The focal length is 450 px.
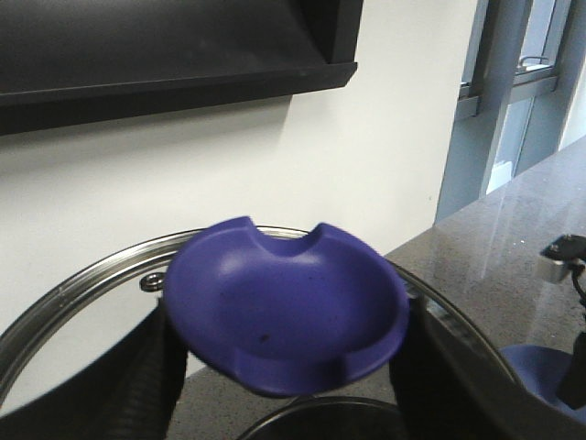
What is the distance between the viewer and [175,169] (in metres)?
0.391

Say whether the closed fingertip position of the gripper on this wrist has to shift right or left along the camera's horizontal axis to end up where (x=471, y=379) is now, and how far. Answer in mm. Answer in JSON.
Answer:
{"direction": "right", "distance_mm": 31}

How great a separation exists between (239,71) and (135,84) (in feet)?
0.276

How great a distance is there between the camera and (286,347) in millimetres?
109

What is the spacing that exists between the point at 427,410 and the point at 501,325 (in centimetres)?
56.5

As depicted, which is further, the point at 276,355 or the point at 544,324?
the point at 544,324

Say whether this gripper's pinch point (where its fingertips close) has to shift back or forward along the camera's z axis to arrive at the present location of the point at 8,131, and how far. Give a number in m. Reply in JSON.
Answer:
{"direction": "forward", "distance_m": 0.120}

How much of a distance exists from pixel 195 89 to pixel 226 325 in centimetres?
22.6

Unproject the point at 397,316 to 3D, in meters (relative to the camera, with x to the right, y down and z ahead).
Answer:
(0.025, 0.028, 0.109)

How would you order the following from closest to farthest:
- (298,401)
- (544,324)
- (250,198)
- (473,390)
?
(473,390) → (298,401) → (250,198) → (544,324)

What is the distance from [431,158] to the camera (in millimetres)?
739

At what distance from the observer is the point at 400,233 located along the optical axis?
0.753 meters

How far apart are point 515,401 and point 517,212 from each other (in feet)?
3.062

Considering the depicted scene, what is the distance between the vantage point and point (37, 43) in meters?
0.244

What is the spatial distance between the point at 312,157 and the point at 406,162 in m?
0.221

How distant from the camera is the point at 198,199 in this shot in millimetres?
418

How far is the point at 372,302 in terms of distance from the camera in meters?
0.118

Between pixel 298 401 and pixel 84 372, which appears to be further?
pixel 298 401

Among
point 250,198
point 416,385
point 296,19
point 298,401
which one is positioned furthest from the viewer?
point 250,198

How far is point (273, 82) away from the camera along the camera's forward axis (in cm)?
35.4

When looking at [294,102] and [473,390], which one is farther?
[294,102]

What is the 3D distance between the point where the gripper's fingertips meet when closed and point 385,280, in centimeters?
2.8

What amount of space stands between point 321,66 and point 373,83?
0.187 m

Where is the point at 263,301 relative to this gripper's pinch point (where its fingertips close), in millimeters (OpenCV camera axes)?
(-8, -7, 3)

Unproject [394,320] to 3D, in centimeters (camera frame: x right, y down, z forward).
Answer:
(2.4, 2.8, 10.9)

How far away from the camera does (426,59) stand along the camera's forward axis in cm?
62.4

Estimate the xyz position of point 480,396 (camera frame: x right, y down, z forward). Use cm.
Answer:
(3.0, 3.1, 7.3)
